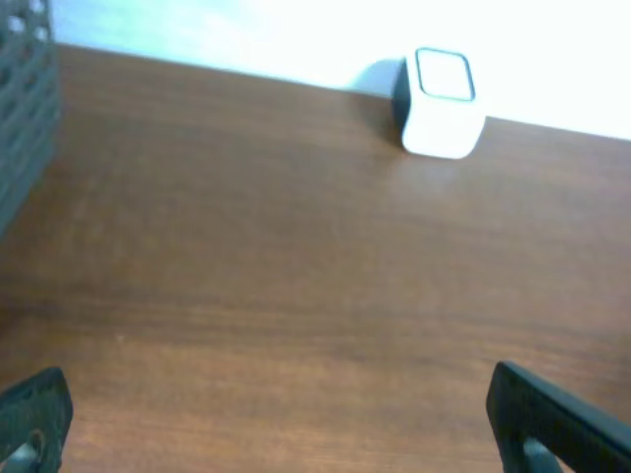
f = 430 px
How far would I have to move to get from the surface at 385,306 to the surface at 234,132 in a straight line?
26.5 cm

Looking at this photo, would you say the surface at 447,26 is nearer to the camera than the surface at 234,132? Answer yes or no.
no

Which of the surface at 158,421 or the surface at 208,68 is the shorter distance from the camera?
the surface at 158,421

Looking at this photo, what's the depth of the surface at 53,287?
30.2 cm

